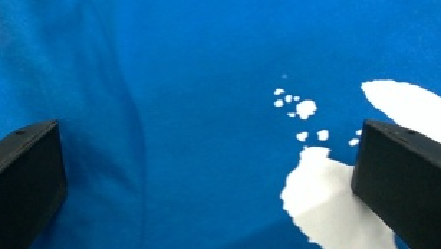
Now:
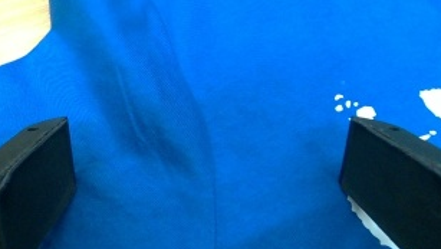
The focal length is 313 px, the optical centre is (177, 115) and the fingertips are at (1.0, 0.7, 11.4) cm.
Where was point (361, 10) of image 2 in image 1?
out of view
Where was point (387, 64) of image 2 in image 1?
[331, 52]
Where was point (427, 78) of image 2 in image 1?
[369, 69]
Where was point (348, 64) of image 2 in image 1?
[290, 57]
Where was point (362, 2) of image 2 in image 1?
out of view
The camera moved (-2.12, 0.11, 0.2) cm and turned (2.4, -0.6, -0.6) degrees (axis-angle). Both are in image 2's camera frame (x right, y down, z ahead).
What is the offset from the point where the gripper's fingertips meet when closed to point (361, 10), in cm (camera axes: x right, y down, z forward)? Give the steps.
Same point in image 1: out of view, so can't triangulate
Depth by eye ≈ 13.5 cm
Right of the camera = (x - centre x) * depth / focal length = (361 - 177) * 13.5 / 313 = 7.9 cm
Down from the camera = (y - centre y) * depth / focal length = (10 - 115) * 13.5 / 313 = -4.5 cm
Offset = (right, down, depth) - fingertips = (7.9, -4.5, 13.5) - (1.0, 0.7, 11.4) = (6.9, -5.2, 2.1) cm
Would the fingertips close on that exact spot? no
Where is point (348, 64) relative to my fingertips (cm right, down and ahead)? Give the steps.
Same point in image 1: (290, 57)
Lens distortion: small
With the camera's turn undone = (290, 57) rotated by (-2.4, 0.6, 0.6) degrees = (293, 71)
Parallax in x = 293 - 348 = -55 px
Pixels from centre = 293 - 177 = 116 px
Depth = (focal length * move right - pixels from centre * move ahead) / parallax = (313 * (-2.12) - 116 * 0.2) / (-55) = (-663.56 - 23.2) / (-55) = -686.76 / (-55) = 12.5 cm
Right of the camera = (x - centre x) * depth / focal length = (348 - 177) * 12.5 / 313 = 6.8 cm
Down from the camera = (y - centre y) * depth / focal length = (64 - 115) * 12.5 / 313 = -2.0 cm
Offset = (right, down, depth) - fingertips = (6.8, -2.0, 12.5) - (1.0, 0.7, 11.4) = (5.8, -2.7, 1.1) cm
Would the fingertips close on that exact spot? no
